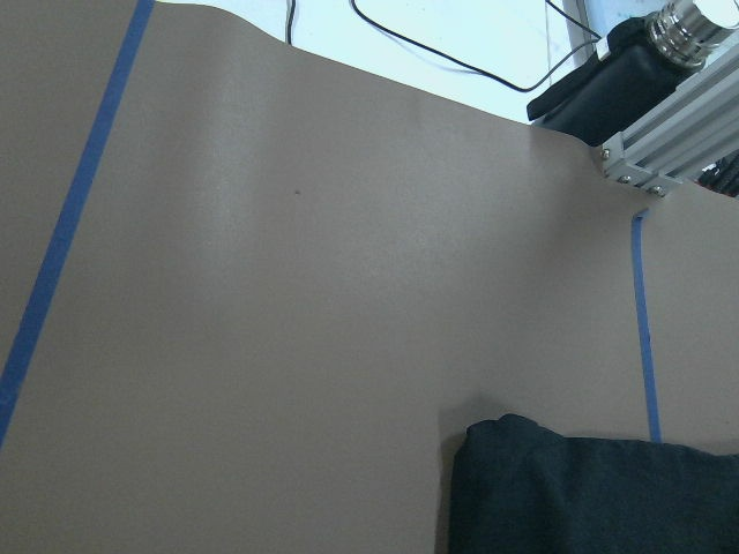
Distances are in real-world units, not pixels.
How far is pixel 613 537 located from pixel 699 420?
0.430 feet

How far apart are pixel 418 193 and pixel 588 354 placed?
0.549 ft

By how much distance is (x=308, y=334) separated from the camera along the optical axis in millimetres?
318

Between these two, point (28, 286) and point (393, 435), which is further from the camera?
point (393, 435)

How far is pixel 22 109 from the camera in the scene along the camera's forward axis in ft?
1.000

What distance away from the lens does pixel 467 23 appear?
62.2 centimetres

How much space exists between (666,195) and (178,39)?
413 millimetres

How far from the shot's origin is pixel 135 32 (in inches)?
13.62

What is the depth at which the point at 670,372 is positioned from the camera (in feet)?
1.327

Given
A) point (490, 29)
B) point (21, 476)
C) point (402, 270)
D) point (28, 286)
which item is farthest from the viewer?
point (490, 29)

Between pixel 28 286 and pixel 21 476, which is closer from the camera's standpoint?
pixel 21 476

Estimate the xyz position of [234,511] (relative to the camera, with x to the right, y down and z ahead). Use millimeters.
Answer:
(-69, 118, 273)

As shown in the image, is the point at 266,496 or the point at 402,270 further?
the point at 402,270

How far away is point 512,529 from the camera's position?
30.3cm

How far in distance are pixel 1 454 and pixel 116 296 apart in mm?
90

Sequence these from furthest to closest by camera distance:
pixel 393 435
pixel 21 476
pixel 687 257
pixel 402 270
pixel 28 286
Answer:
pixel 687 257, pixel 402 270, pixel 393 435, pixel 28 286, pixel 21 476

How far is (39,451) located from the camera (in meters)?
0.253

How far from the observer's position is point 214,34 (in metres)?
0.366

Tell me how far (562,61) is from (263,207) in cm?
46.8

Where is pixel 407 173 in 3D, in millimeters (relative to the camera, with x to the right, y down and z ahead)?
(26, -76, 383)

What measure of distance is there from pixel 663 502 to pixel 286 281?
0.935 ft

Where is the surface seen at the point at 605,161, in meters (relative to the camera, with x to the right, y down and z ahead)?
(0.196, -0.099, 0.446)

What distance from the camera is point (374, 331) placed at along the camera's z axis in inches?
13.10
